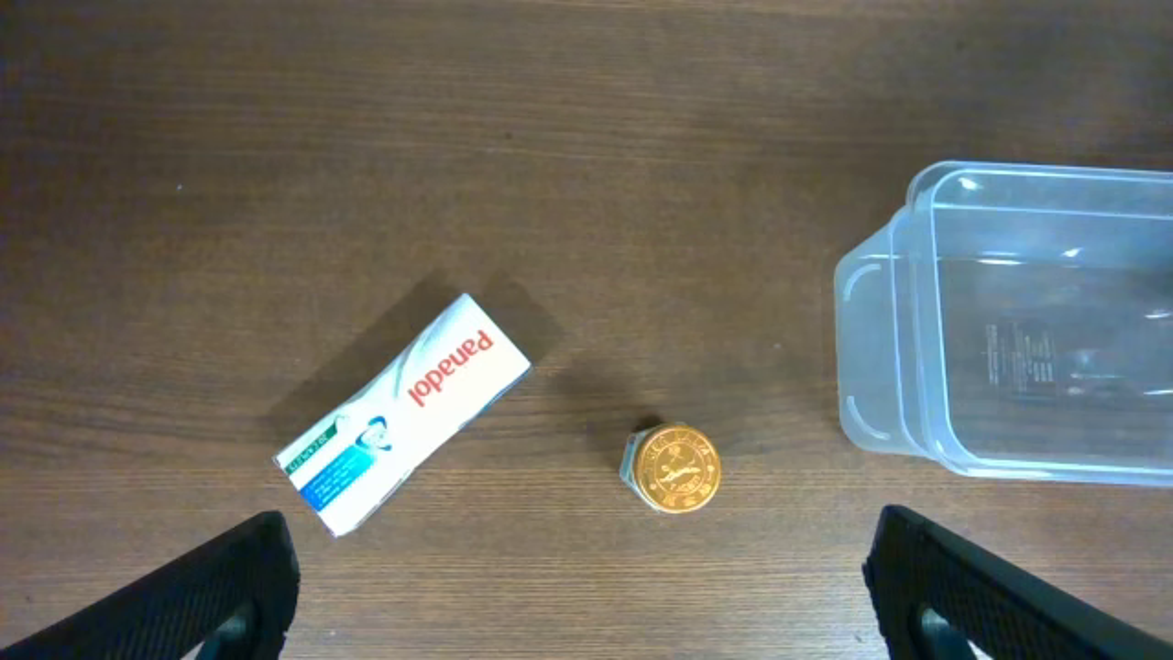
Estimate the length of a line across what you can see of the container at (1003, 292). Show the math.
True span ≈ 13.2 cm
Edges: (999, 476), (1014, 166)
Span in the image = sqrt((1014 - 999)^2 + (476 - 166)^2) = 310 px
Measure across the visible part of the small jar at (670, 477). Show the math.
True span ≈ 3.9 cm
Edges: (670, 424), (670, 512)
Span in the image = 512 - 424 = 88 px
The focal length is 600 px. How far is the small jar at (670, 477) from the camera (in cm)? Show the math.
Depth = focal length * true span / span in the image = 600 * 3.9 / 88 = 26.6 cm
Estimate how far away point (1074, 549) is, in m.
0.327
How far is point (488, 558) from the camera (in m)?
0.305
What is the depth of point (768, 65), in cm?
37.1
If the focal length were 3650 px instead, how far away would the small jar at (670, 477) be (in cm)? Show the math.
Depth = focal length * true span / span in the image = 3650 * 3.9 / 88 = 161.8 cm
